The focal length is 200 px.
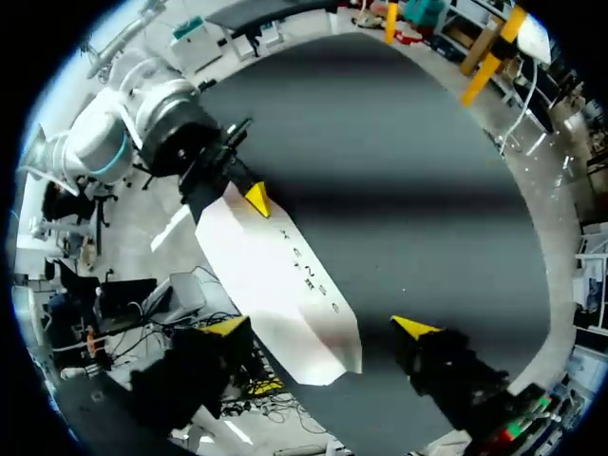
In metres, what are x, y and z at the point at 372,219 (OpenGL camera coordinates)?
(0.092, 0.040, -0.322)

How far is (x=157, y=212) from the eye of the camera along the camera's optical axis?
4.210 ft

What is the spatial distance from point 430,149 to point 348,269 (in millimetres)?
289

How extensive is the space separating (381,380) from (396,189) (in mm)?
356

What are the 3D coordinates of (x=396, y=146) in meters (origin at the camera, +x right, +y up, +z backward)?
(0.151, 0.185, -0.326)

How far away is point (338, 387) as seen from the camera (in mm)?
307

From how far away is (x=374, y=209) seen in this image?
1.059 ft

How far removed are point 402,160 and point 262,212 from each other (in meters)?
0.273

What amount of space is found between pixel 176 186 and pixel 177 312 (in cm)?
101.0

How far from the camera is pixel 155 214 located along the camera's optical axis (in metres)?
1.286

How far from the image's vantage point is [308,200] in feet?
1.103

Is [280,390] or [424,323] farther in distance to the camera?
[280,390]

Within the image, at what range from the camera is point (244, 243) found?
0.157 metres

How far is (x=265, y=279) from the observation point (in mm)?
152

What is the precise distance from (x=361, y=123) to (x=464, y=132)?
252mm

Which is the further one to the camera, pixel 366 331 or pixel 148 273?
pixel 148 273

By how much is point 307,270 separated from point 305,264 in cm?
1.0

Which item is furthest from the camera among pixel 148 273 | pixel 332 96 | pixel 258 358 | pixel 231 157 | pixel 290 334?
pixel 148 273

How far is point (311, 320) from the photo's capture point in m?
0.157

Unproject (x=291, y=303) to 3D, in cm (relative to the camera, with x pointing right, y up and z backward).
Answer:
(-2.1, -4.7, -15.0)

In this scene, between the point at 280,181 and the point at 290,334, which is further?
the point at 280,181

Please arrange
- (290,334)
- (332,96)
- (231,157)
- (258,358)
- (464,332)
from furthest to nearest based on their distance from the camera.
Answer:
(258,358), (332,96), (464,332), (231,157), (290,334)

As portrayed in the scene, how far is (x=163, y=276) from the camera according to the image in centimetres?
122.6
